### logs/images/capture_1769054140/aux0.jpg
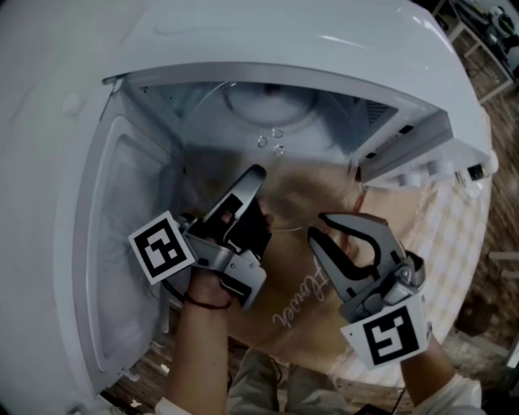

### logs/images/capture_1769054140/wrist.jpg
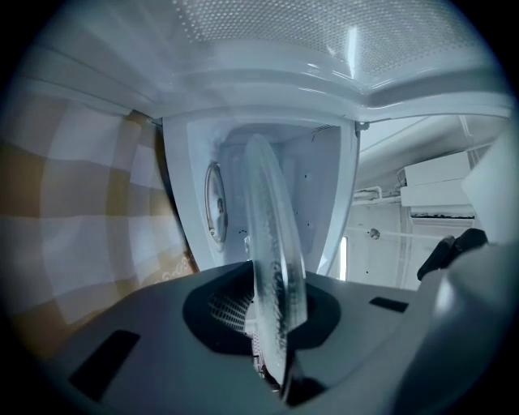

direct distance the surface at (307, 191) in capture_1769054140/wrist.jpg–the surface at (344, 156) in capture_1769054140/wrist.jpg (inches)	4.6
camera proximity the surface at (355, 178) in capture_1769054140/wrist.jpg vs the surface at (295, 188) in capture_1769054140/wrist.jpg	surface at (355, 178) in capture_1769054140/wrist.jpg
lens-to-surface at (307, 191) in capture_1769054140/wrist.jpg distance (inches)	9.6
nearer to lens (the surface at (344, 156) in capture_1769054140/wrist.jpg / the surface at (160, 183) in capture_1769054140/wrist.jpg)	surface at (160, 183) in capture_1769054140/wrist.jpg
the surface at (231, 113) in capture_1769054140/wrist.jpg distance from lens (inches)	3.9
